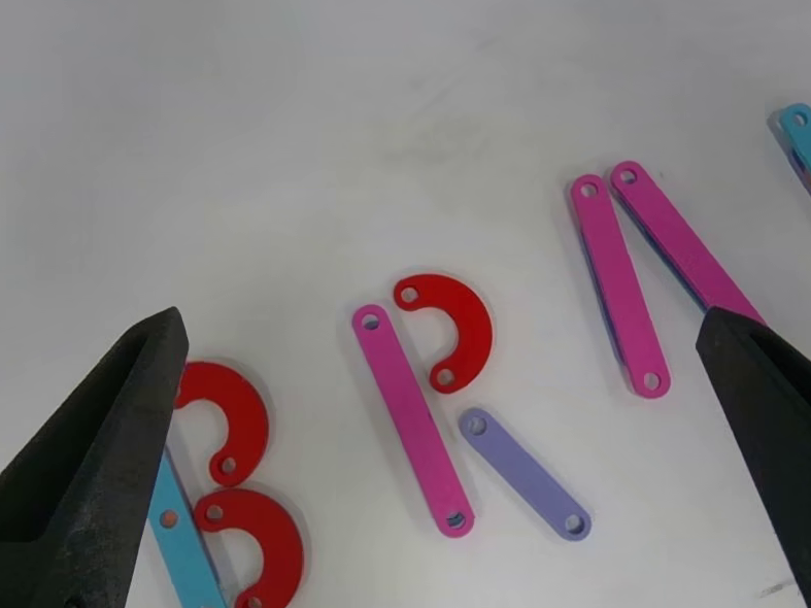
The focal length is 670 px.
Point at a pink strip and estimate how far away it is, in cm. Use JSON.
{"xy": [376, 337], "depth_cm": 35.7}
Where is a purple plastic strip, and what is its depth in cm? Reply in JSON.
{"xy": [486, 435], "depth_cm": 35.2}
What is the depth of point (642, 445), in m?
0.36
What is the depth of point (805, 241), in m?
0.38
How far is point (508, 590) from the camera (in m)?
0.34
